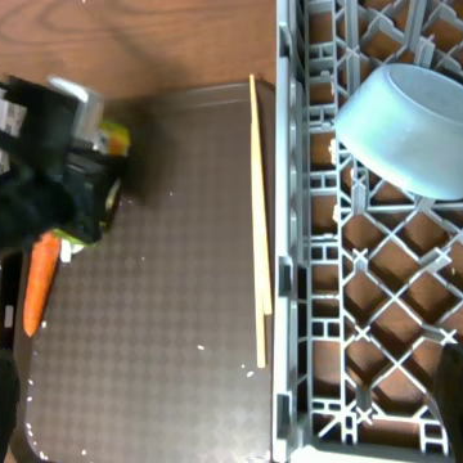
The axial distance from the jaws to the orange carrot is 0.32 m.
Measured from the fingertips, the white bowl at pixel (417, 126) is 0.24 m away.
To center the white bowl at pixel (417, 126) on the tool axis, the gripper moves 0.12 m to the right and 0.02 m up.
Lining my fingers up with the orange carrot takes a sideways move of 0.21 m to the left.
